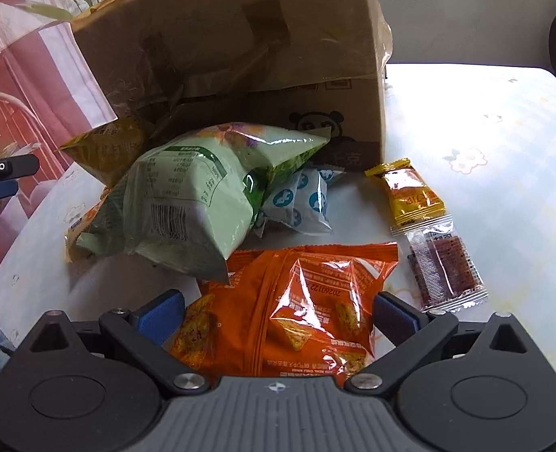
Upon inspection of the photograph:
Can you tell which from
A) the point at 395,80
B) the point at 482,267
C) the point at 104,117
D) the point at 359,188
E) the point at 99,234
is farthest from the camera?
the point at 104,117

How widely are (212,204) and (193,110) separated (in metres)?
0.150

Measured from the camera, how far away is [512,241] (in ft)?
0.584

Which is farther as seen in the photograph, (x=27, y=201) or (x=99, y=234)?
(x=27, y=201)

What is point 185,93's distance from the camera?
0.251 m

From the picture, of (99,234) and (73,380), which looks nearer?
(73,380)

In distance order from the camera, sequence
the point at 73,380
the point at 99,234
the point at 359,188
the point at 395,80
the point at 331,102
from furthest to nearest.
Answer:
the point at 395,80 → the point at 359,188 → the point at 331,102 → the point at 99,234 → the point at 73,380

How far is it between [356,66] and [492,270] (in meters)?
0.175

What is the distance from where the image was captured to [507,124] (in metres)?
0.261

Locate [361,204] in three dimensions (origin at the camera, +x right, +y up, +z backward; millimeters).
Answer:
(71, 18, -246)

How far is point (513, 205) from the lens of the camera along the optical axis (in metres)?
0.197

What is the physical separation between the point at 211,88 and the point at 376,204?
0.172 meters

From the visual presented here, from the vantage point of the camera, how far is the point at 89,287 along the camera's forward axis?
27.0cm

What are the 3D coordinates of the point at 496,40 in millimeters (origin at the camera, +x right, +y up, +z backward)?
(1189, 998, -1070)

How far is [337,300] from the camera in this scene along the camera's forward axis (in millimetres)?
125

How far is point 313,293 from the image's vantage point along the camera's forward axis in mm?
127

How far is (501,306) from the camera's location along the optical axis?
15.3 centimetres

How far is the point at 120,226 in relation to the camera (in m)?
0.190

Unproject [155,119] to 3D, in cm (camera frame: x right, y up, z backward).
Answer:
(-13.5, 11.6, -29.8)

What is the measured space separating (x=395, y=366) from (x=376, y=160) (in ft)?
0.731

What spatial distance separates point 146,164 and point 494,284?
0.241 meters

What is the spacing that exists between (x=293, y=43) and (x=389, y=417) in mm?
222

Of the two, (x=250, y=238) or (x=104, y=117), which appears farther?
(x=104, y=117)
